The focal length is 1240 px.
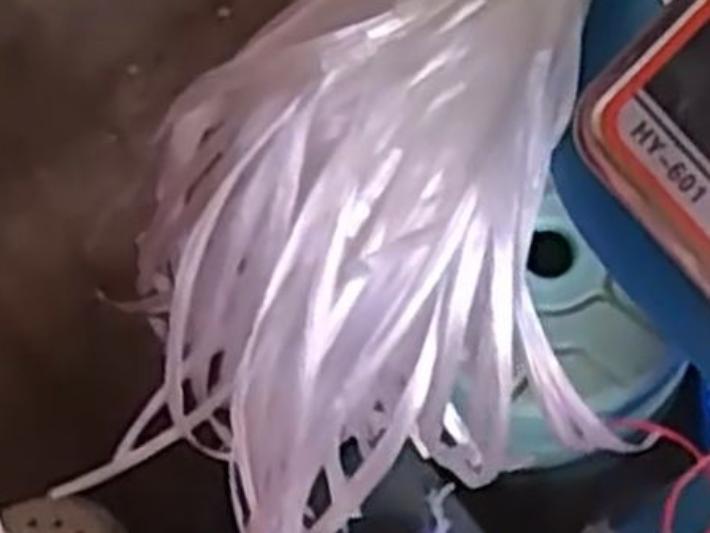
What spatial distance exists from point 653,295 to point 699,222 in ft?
0.213

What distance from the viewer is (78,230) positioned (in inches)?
47.35

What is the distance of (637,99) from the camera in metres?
0.273

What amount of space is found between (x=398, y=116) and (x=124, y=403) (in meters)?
0.905

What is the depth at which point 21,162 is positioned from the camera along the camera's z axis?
3.946 ft

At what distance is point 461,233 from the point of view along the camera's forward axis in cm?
35.3

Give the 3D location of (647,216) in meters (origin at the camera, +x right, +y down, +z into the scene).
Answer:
(0.068, -0.012, 0.284)

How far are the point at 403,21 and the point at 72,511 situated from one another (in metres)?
0.832

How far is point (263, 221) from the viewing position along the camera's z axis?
37.4 cm

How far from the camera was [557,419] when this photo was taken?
0.390 metres

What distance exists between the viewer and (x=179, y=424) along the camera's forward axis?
1.407 feet

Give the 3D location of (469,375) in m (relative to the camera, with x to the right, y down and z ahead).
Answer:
(0.035, 0.033, 0.381)

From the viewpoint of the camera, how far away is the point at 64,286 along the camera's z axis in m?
1.208

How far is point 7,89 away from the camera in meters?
1.197

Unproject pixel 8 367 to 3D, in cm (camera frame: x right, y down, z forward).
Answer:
(-32.5, 9.4, 120.8)
